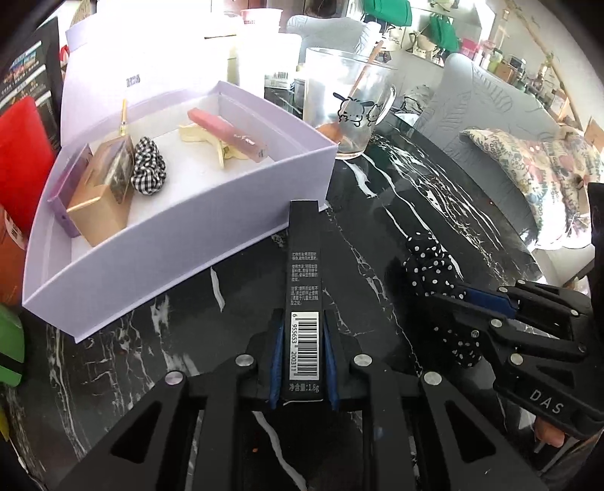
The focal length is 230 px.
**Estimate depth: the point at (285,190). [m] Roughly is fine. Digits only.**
0.14

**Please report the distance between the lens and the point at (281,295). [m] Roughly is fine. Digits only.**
0.14

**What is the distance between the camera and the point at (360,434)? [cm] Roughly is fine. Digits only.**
10

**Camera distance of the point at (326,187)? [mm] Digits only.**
163

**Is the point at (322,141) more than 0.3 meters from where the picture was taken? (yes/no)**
No.

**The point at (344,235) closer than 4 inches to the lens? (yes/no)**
No.

